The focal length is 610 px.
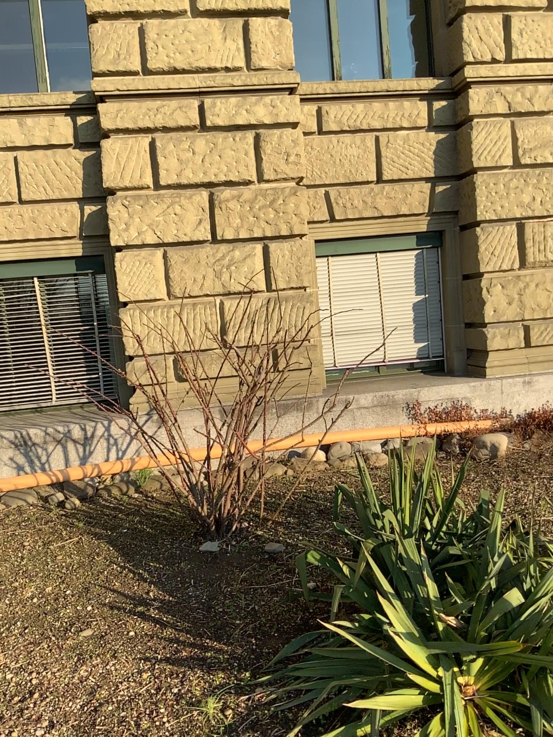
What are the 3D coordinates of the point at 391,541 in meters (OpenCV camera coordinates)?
(0.46, 0.71, 2.41)

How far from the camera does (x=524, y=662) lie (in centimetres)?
186

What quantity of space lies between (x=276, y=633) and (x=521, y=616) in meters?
1.18

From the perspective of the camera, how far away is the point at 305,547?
139 inches

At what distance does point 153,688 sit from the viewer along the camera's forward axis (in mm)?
2375

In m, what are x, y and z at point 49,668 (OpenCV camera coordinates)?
(-0.94, 1.28, 2.55)

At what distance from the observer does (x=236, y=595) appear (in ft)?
9.98

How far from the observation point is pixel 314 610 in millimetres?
2848

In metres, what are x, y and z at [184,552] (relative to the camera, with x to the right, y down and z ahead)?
(-0.54, 1.14, 3.61)

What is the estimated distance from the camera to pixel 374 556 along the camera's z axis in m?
2.50

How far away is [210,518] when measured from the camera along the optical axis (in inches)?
153

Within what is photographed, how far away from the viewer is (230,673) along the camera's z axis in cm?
242

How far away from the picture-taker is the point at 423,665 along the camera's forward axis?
6.68 ft

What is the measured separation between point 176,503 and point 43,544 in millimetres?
959
